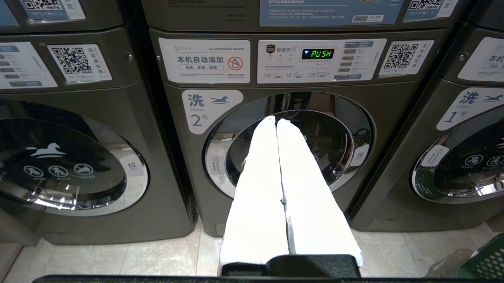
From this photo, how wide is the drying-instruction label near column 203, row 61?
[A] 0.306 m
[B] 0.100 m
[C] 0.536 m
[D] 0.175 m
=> [B] 0.100 m
